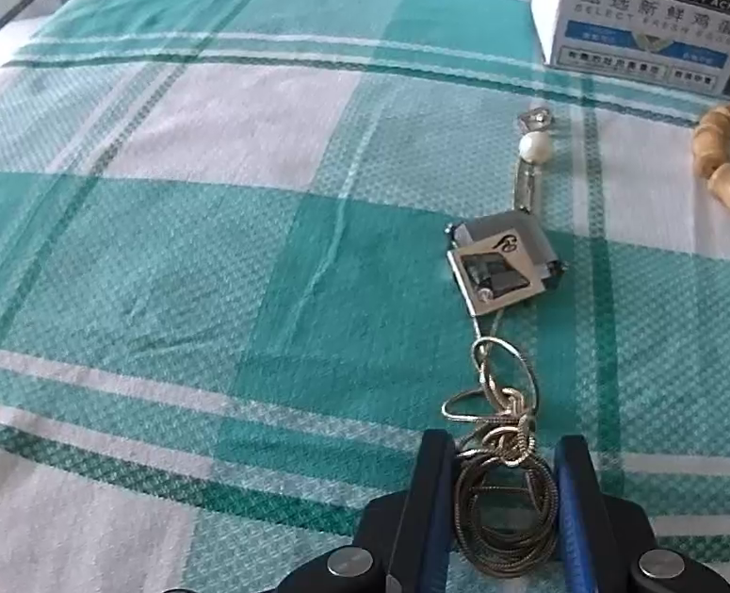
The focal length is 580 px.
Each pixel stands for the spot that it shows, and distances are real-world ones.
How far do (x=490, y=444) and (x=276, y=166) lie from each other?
0.378ft

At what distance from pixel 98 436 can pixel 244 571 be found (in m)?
0.05

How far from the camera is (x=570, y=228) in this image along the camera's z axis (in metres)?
0.17

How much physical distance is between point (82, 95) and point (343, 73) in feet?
0.38

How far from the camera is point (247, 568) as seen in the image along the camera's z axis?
113mm

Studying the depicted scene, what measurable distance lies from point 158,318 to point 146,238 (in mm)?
31

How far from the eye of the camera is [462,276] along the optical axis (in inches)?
5.85

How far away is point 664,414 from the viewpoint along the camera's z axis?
5.11 inches

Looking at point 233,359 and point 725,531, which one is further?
point 233,359

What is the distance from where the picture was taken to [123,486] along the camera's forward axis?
0.406ft

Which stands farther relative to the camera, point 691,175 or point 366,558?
point 691,175

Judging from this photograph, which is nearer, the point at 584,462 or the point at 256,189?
the point at 584,462

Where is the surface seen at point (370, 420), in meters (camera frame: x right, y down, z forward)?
(0.001, 0.029, 0.133)

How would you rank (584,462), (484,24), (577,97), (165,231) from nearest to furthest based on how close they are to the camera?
(584,462)
(165,231)
(577,97)
(484,24)

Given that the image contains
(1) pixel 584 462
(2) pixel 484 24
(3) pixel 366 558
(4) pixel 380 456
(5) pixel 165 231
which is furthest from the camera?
(2) pixel 484 24

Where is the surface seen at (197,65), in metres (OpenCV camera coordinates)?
(-0.076, -0.097, 0.231)

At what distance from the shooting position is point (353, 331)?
149mm

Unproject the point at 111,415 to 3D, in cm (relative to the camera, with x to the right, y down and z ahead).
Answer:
(-6.5, 2.9, 13.5)

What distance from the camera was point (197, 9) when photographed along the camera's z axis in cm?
26.8

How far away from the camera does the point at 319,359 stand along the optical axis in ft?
0.47

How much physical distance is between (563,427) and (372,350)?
5.0 cm

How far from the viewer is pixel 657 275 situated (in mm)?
157

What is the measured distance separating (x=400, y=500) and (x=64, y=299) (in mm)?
119
